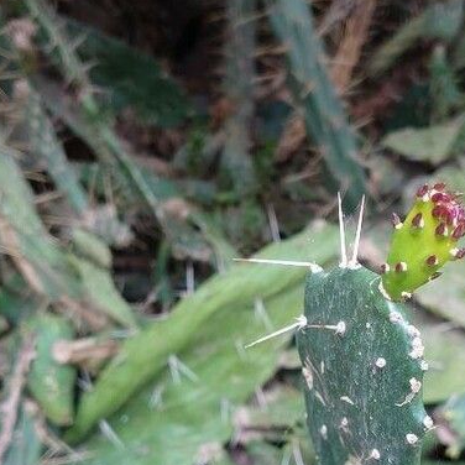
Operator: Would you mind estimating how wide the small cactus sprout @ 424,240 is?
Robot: ~0.024 metres
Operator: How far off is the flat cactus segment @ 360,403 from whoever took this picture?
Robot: ~0.469 metres
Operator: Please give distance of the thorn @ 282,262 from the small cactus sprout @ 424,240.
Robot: ~0.098 metres
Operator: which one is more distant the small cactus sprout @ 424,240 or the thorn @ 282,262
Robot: the thorn
